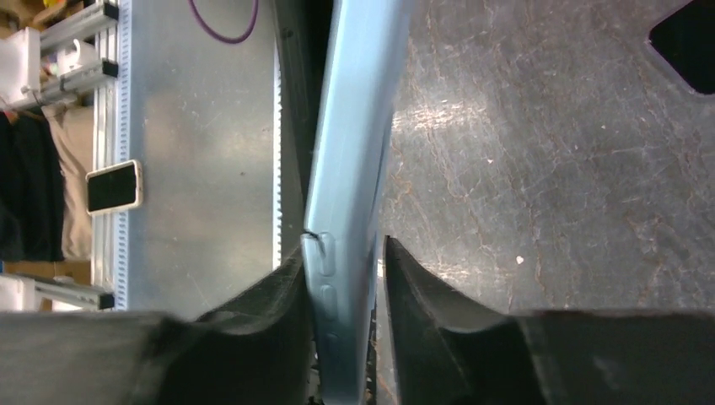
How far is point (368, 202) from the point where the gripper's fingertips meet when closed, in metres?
0.06

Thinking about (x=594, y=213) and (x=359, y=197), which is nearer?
(x=359, y=197)

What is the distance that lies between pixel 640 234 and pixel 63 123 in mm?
1072

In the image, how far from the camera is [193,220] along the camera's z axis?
0.56 meters

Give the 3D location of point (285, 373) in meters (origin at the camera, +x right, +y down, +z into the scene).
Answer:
(-0.013, 0.032, 0.069)

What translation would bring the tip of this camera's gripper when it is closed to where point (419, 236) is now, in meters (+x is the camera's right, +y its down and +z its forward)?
(0.070, 0.018, 0.241)

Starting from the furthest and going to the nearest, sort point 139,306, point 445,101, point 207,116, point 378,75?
1. point 139,306
2. point 207,116
3. point 445,101
4. point 378,75

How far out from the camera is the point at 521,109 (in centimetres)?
34.3

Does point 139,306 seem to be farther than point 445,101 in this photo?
Yes

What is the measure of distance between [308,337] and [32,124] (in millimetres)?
1070

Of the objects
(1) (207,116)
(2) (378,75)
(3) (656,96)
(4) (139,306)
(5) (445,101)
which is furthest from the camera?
(4) (139,306)

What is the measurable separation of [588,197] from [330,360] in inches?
11.92

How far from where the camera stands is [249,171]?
1.658ft

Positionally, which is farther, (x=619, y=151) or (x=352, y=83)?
(x=619, y=151)

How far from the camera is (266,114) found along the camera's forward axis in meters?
0.49

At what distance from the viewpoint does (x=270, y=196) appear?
0.49 m

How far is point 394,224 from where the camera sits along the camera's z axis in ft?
1.32

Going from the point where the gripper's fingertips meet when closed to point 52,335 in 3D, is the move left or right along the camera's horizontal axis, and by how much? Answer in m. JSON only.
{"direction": "left", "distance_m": 0.026}

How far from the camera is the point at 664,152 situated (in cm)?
29.1

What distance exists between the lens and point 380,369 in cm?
41.0

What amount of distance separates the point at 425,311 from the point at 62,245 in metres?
1.10

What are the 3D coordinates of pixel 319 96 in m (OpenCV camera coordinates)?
(-0.008, -0.024, 0.083)

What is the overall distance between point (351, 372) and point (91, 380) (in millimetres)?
86

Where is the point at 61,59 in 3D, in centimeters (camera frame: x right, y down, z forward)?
(-61.0, -29.7, 74.4)

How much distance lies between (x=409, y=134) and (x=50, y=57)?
845 millimetres

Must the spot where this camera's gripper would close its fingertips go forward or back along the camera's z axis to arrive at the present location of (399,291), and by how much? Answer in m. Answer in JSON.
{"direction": "back", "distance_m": 0.059}

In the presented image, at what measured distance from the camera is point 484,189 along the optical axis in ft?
1.18
